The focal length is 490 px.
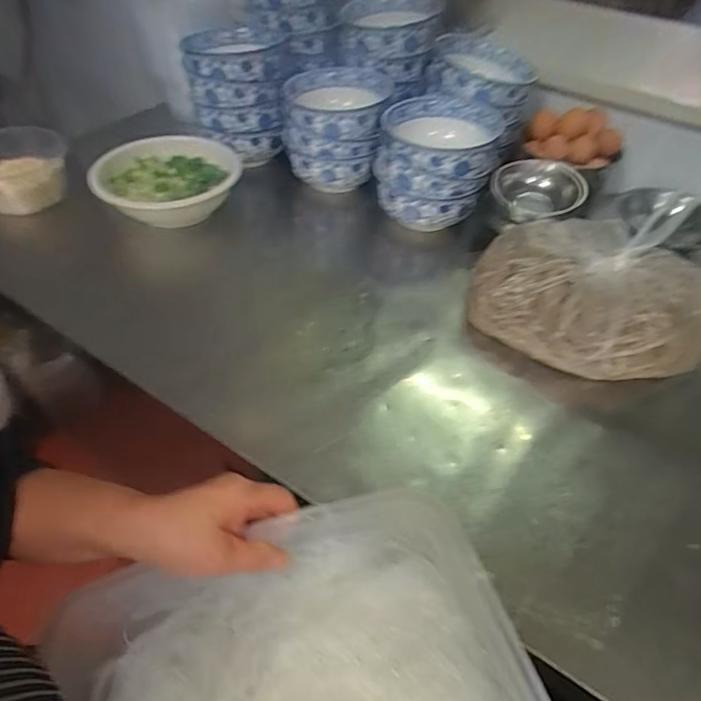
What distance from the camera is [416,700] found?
1.010 feet

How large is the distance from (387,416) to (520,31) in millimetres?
873

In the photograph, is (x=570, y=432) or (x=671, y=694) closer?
(x=671, y=694)

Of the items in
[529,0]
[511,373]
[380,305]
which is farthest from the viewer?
[529,0]

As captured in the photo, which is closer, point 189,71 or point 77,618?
point 77,618

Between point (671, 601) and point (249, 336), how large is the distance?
51.9cm

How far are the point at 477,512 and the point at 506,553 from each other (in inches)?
1.78

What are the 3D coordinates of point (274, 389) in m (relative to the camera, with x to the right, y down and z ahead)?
(-0.087, 0.046, 0.573)

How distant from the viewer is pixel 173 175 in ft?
2.630

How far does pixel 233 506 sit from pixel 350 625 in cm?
11.7

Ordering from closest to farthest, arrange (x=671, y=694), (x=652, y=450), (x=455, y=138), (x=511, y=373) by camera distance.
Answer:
1. (x=671, y=694)
2. (x=652, y=450)
3. (x=511, y=373)
4. (x=455, y=138)

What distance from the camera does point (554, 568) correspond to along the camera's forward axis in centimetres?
44.5

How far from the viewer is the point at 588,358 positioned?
569mm

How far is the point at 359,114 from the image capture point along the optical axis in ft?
2.421

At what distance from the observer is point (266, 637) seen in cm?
33.1

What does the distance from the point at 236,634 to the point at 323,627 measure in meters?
0.062

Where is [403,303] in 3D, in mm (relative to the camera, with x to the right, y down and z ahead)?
(73, -64, 684)

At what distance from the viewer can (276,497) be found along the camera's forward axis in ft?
1.135

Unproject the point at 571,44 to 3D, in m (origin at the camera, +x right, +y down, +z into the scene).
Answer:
(0.480, -0.661, 1.097)

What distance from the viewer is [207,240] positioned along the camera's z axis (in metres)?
0.794

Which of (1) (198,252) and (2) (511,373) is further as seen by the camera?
(1) (198,252)

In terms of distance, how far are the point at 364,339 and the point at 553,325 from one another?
228mm

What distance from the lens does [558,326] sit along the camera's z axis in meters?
0.581
